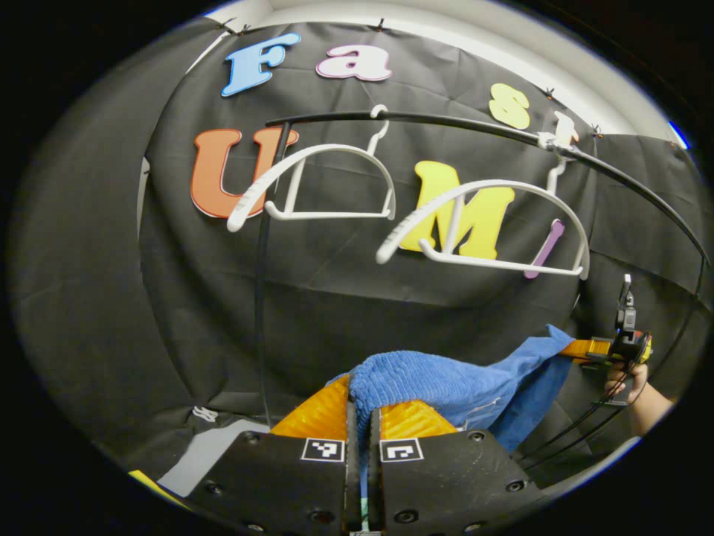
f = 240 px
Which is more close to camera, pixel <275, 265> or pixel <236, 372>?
Pixel <275, 265>.
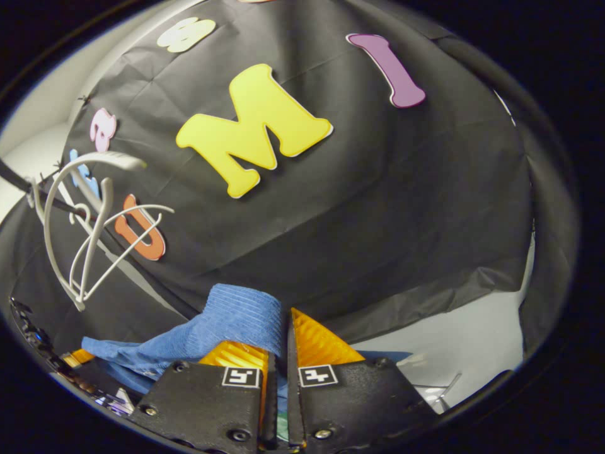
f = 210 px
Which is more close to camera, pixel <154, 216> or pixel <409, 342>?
Pixel <154, 216>.
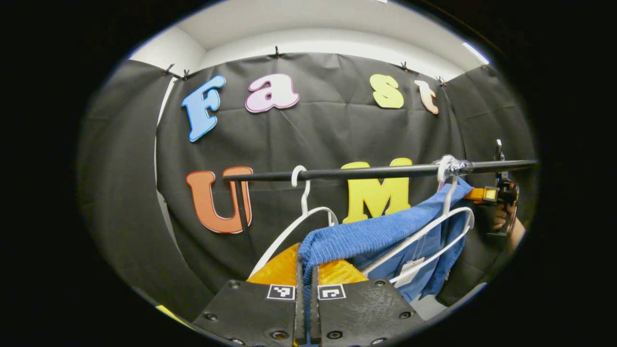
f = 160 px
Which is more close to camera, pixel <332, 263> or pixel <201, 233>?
Pixel <332, 263>.
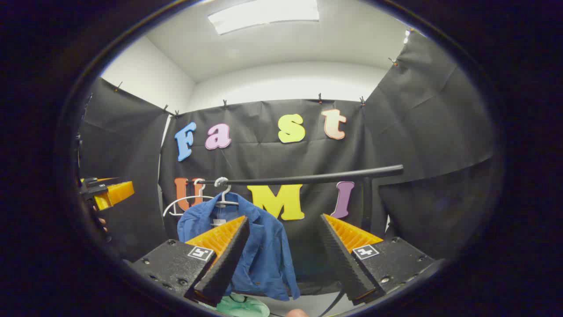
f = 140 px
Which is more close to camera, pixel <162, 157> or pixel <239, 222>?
Pixel <239, 222>.
